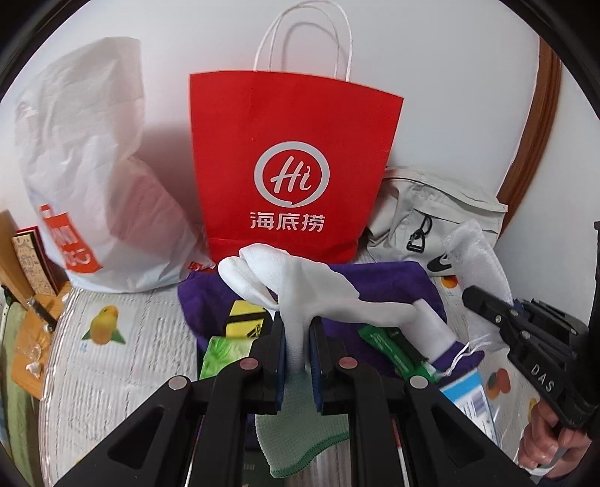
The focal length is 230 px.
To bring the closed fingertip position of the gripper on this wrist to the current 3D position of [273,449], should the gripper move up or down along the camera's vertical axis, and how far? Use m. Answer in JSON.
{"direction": "down", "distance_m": 0.061}

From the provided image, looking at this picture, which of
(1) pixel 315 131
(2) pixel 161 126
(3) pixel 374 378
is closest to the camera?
(3) pixel 374 378

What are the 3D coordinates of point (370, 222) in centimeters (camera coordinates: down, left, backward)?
(-6.0, -11.8, -35.1)

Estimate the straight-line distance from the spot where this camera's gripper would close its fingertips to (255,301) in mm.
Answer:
26

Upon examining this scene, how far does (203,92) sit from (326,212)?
0.672 feet

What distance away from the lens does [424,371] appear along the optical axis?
9.12 inches

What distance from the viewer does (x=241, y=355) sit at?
0.196 meters

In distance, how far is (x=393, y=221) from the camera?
33.8 centimetres

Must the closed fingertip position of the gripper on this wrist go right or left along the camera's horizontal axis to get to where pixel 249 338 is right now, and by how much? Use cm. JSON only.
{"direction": "left", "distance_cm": 4.6}

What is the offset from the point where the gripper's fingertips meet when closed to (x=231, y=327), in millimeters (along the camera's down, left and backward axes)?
(42, 74, -116)

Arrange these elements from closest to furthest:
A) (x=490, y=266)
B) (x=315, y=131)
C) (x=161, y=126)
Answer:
(x=490, y=266), (x=315, y=131), (x=161, y=126)

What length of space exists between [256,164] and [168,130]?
189mm

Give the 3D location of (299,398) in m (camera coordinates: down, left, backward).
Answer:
(0.068, -0.002, -0.099)

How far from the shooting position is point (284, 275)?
0.123 meters

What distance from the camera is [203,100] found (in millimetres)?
175

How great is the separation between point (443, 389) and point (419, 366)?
0.050 metres

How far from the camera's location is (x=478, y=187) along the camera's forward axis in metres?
0.365

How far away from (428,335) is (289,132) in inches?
11.66

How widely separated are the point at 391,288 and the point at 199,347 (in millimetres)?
293

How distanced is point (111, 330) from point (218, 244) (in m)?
0.208

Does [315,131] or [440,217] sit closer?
[315,131]

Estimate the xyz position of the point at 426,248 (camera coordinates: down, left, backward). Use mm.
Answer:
(-19, -215, -337)

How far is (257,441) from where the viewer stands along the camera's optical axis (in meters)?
0.158

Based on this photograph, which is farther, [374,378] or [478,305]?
[478,305]

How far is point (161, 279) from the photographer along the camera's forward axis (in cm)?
27.3

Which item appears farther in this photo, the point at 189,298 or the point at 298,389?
the point at 189,298

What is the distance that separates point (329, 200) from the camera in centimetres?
27.7
